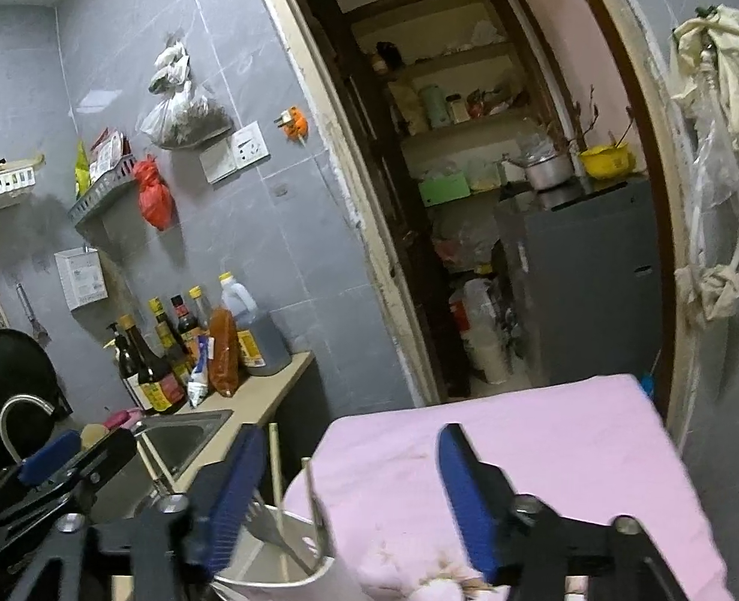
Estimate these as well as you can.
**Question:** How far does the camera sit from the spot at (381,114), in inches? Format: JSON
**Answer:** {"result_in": 59.0}

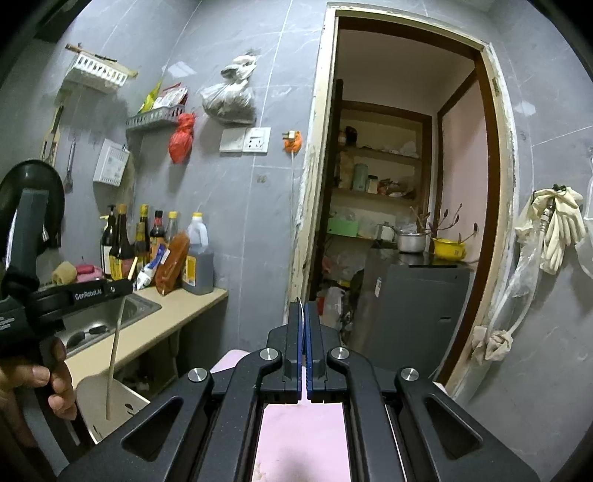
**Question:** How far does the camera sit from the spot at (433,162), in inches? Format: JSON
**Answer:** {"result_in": 62.0}

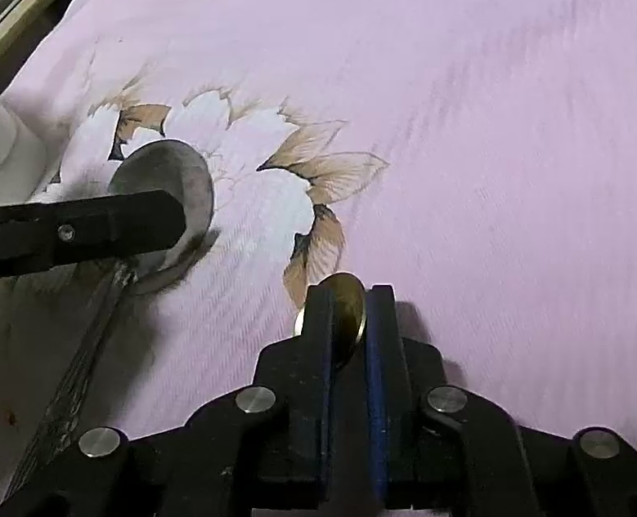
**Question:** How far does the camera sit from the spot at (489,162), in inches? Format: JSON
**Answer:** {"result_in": 5.5}

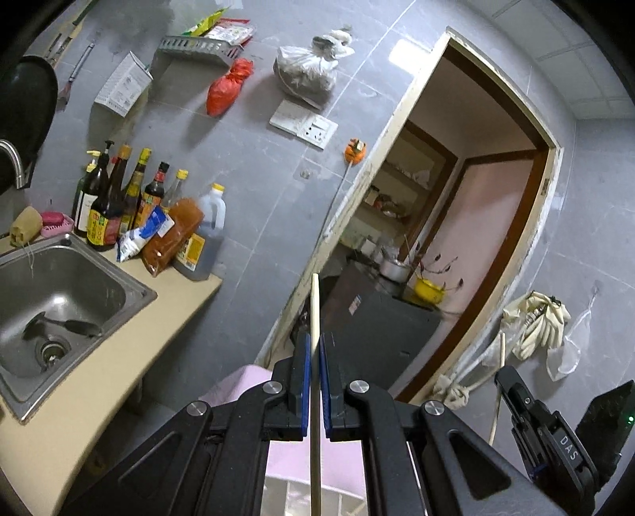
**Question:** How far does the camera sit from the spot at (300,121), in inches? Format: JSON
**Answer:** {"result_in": 22.2}

